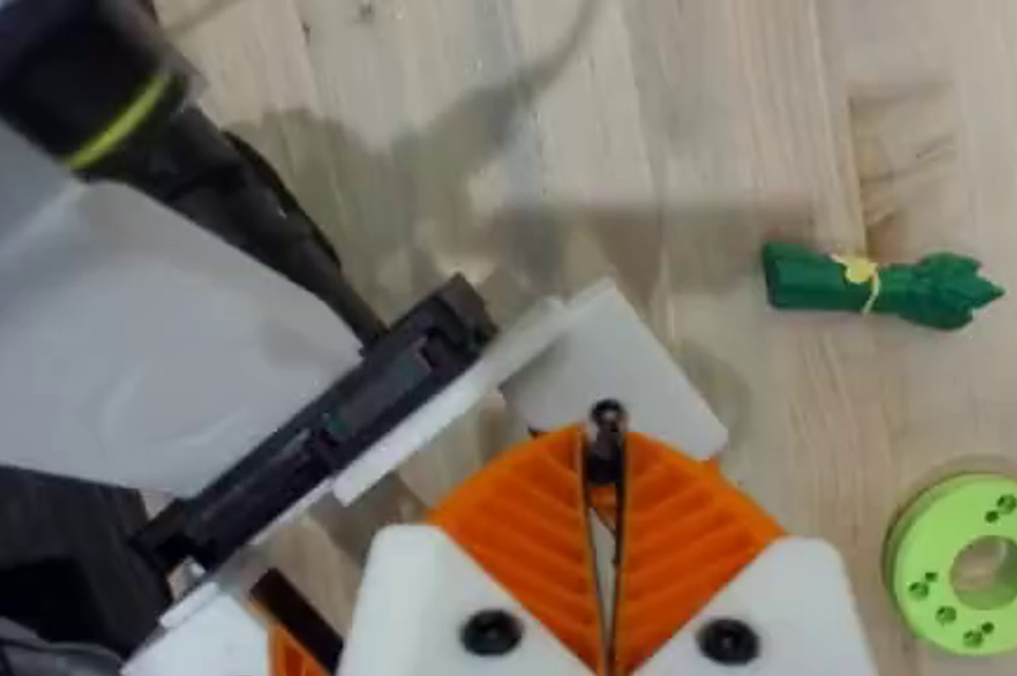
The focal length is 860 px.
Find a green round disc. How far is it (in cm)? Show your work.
Position in the image: (982, 550)
Endpoints: (982, 475), (982, 653)
Size in pixels = 653 - 475 = 178 px
Physical size ≈ 8.9 cm
Distance = focal length · physical size / size in pixels = 860 · 8.9 / 178 = 43.0 cm
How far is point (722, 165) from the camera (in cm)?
38.7
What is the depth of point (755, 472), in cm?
41.5
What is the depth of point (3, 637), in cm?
131.3
